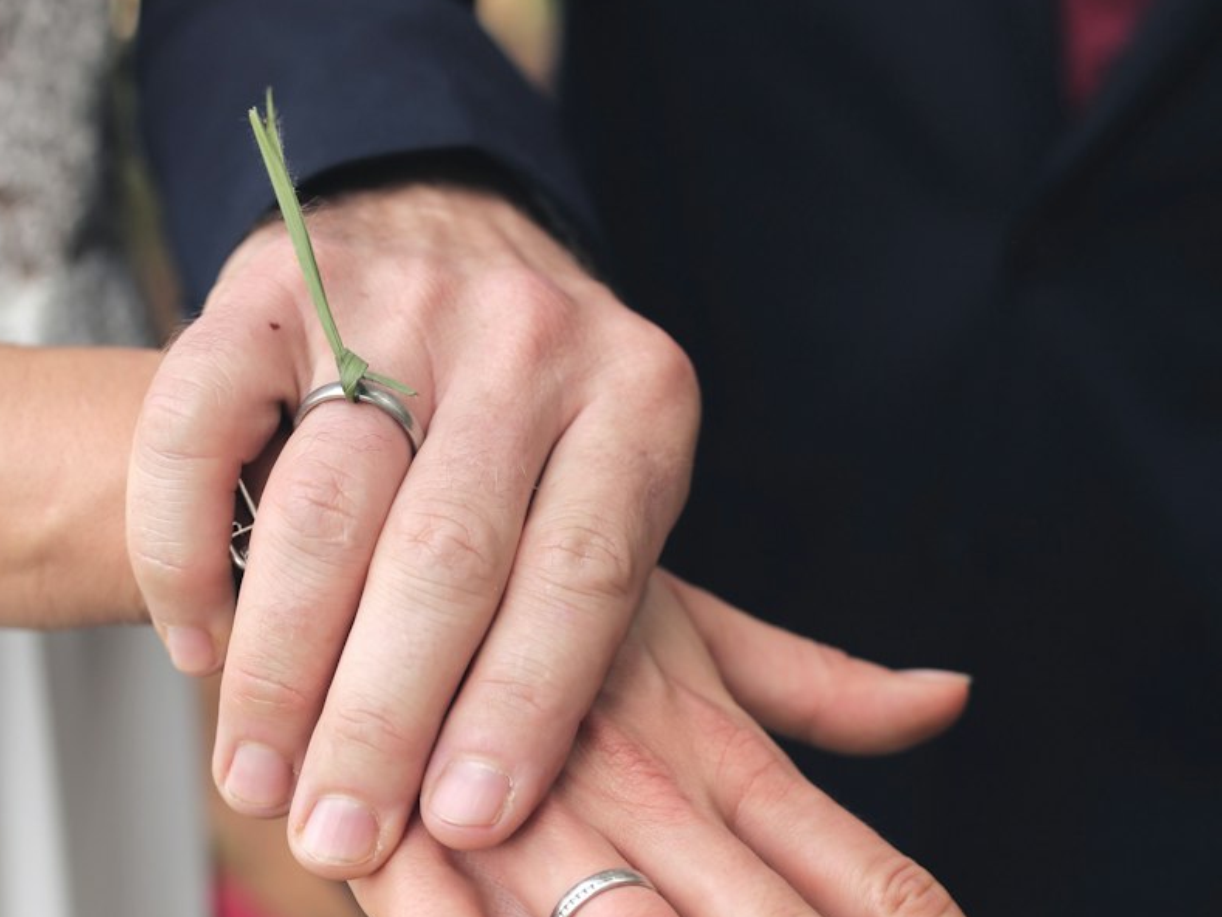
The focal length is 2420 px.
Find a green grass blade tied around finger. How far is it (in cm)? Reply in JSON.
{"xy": [305, 250], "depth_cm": 42.6}
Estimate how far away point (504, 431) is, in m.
0.431
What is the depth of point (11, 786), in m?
0.544
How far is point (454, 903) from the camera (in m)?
0.418
